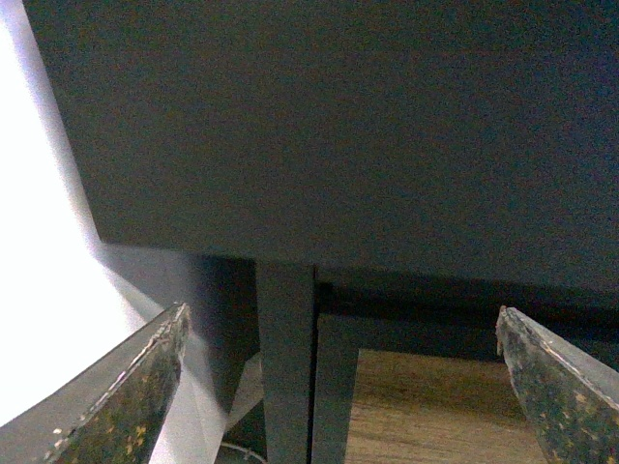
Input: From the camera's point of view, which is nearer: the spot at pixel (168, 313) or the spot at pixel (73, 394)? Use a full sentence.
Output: In the comparison between the spot at pixel (168, 313) and the spot at pixel (73, 394), the closer to the camera is the spot at pixel (73, 394).
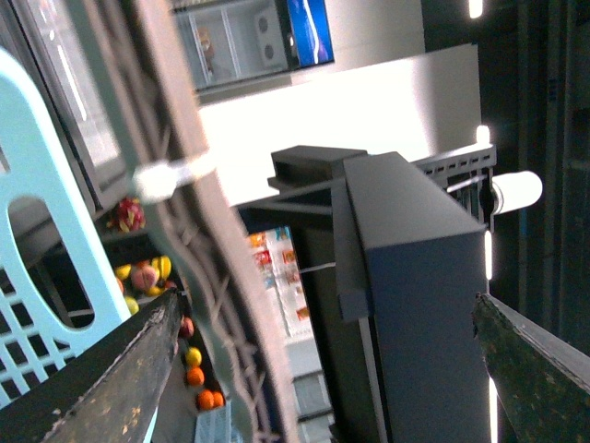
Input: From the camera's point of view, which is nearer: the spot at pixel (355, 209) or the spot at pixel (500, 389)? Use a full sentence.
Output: In the comparison between the spot at pixel (355, 209) and the spot at pixel (500, 389), the closer to the camera is the spot at pixel (500, 389).
